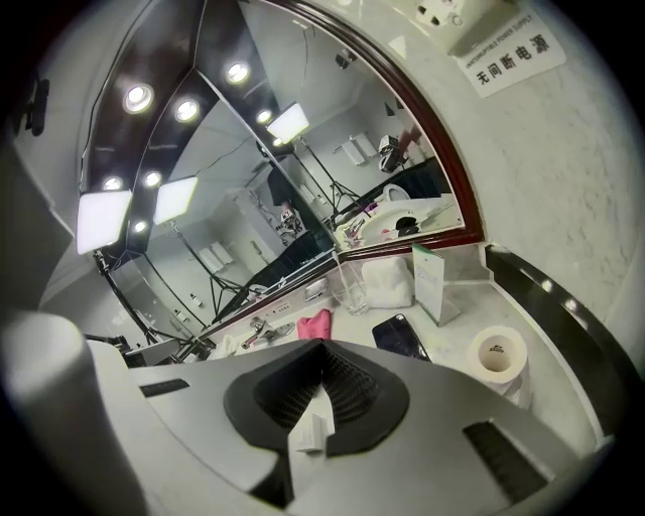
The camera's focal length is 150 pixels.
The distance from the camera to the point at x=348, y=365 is 76 mm.
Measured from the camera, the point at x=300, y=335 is 466 mm away.
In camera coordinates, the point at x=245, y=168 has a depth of 1769 mm.
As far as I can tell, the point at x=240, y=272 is 2153 mm from the camera.
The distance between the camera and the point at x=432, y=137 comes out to 159 mm.
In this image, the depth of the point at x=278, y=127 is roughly 933 mm.
